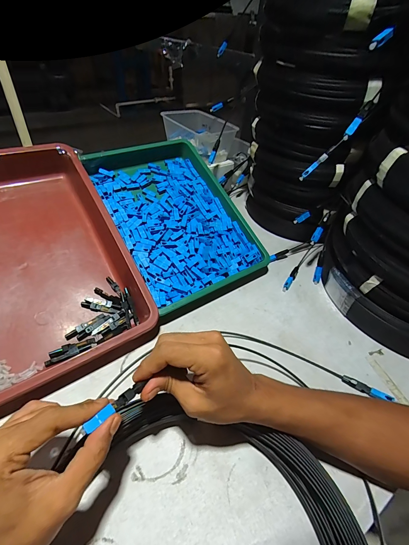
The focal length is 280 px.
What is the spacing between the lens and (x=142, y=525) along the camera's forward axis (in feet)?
0.814

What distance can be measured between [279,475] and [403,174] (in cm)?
34.8

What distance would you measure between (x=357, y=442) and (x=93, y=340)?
0.326 metres

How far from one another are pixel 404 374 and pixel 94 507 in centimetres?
39.6

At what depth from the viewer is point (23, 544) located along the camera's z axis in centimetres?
16.9

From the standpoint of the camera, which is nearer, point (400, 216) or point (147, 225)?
point (400, 216)

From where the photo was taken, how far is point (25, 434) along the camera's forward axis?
0.183m

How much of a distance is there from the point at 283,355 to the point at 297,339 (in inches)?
1.54

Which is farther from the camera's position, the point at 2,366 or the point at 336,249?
the point at 336,249

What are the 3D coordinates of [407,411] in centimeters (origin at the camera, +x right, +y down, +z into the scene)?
(20.1, 13.7, 27.2)

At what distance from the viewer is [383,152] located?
0.339m

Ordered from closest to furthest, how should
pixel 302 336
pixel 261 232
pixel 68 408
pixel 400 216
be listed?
pixel 68 408 < pixel 400 216 < pixel 302 336 < pixel 261 232

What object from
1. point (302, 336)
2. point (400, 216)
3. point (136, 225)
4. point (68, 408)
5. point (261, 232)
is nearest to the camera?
point (68, 408)

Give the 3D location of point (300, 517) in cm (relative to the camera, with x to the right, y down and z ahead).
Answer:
(8.9, 22.8, 25.7)

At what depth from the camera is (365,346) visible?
399 millimetres

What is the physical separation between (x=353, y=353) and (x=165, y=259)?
314 millimetres

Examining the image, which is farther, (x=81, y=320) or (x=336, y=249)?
(x=336, y=249)

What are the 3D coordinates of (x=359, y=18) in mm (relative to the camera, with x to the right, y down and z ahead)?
(183, -299, 324)

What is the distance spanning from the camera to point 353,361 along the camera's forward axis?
0.380 m

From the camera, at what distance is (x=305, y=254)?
1.744 ft

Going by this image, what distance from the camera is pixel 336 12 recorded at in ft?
1.076

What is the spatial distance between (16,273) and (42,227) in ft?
0.285

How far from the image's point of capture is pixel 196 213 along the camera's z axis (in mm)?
513
